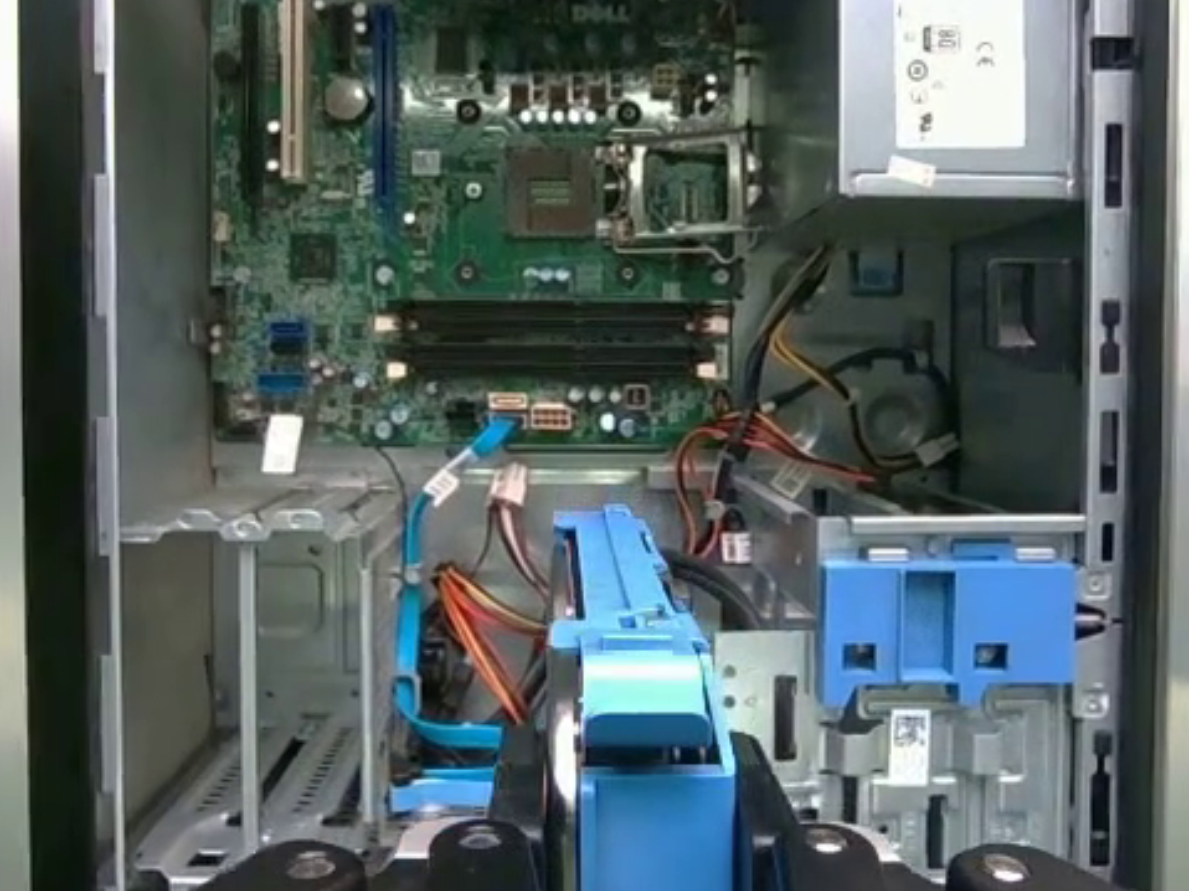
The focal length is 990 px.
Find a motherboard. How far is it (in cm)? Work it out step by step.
Location: (487, 165)
Endpoints: (215, 180), (754, 186)
Size in the image = √((754 − 215)² + (186 − 180)²) = 539 px
True size ≈ 24.8 cm
Depth = focal length × true size / size in the image = 990 × 24.8 / 539 = 45.6 cm
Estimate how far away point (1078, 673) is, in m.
0.315
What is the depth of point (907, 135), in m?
0.320
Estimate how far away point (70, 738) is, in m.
0.305
